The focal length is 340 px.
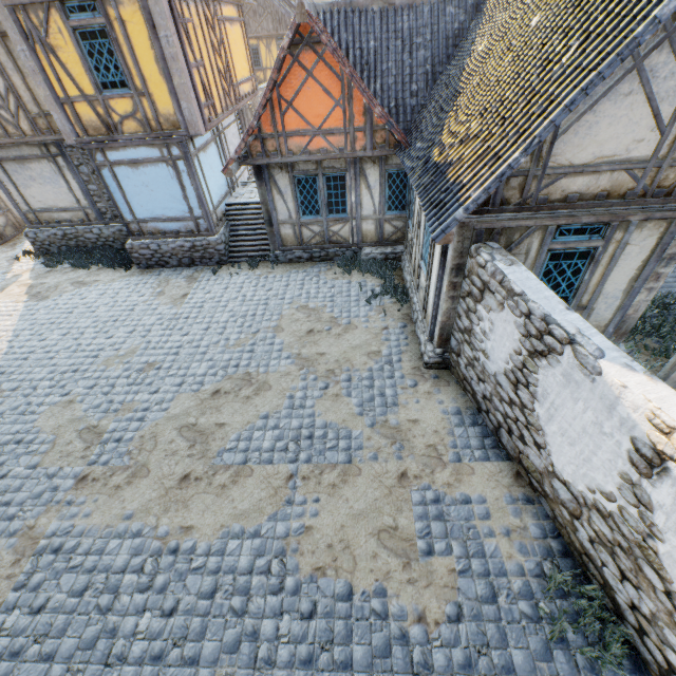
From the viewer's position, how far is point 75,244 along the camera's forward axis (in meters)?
13.5

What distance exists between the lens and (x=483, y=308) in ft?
19.2

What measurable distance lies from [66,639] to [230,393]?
4402 millimetres

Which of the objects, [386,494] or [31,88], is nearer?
[386,494]

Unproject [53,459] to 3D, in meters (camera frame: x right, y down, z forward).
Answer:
(-5.70, 2.44, 6.77)

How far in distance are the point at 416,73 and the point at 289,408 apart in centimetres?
929

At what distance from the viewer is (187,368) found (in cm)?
841

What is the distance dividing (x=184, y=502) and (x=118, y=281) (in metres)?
9.05

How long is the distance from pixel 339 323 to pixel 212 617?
6.49 metres

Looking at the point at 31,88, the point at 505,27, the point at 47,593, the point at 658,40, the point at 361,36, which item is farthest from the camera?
the point at 31,88

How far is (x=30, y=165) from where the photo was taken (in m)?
11.7

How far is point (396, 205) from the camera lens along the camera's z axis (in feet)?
34.6

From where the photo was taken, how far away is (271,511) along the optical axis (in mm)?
5734

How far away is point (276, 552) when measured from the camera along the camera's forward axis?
5.27 metres

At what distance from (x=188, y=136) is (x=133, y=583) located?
10714 mm

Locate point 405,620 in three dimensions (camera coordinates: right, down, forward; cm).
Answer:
(91, 382, 457)

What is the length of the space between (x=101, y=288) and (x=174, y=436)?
748 centimetres

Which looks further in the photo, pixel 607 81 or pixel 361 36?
pixel 361 36

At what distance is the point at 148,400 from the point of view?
772 centimetres

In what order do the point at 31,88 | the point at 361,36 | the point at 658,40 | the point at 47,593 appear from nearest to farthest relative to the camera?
the point at 658,40 < the point at 47,593 < the point at 361,36 < the point at 31,88

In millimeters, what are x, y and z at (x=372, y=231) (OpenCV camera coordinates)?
(1134, -3506, 11164)

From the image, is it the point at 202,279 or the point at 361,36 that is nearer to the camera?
the point at 361,36

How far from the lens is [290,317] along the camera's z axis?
961cm
